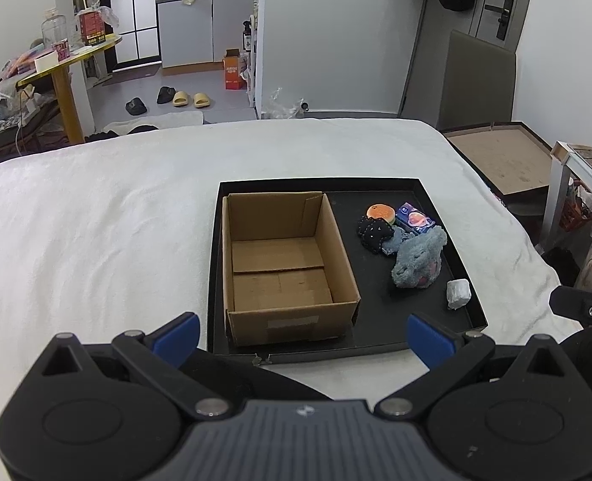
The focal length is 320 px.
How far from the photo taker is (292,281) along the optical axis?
45.3cm

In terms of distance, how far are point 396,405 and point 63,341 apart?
0.308 feet

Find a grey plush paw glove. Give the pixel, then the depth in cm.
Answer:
(418, 260), 41.8 cm

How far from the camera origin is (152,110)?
1.823 metres

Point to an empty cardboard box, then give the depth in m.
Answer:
[285,266], 0.468 m

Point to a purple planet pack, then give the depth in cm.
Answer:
(416, 220), 53.5 cm

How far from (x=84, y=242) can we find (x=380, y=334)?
0.529 metres

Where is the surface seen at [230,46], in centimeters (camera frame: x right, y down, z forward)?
(-56.6, -164.0, 226.8)

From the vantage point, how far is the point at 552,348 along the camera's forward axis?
68 millimetres

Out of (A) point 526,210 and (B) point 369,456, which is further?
(A) point 526,210

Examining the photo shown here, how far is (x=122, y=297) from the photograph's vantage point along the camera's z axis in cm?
42.1

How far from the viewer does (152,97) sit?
1.976 meters

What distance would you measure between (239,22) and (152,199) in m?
2.299

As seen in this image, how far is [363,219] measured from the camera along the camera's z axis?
1.750ft

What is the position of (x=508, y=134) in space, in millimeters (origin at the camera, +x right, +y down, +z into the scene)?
(723, -362, 856)

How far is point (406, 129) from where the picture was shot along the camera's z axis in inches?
32.92

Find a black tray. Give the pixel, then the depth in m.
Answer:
[397,341], 0.403 m

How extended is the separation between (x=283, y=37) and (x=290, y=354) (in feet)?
5.188

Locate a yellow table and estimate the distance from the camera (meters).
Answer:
(63, 66), 0.678 meters

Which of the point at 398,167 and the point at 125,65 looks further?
the point at 125,65

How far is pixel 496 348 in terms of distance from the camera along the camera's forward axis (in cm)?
8.0

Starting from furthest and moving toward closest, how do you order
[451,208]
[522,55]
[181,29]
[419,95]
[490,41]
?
[181,29], [419,95], [490,41], [522,55], [451,208]

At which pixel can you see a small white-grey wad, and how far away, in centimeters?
(458, 293), 42.3 centimeters
